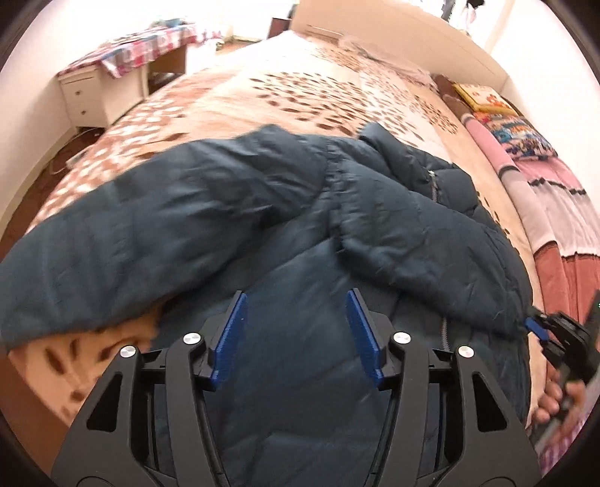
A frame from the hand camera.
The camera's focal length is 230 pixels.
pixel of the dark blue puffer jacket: 285,232
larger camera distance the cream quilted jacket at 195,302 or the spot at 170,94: No cream quilted jacket in this image.
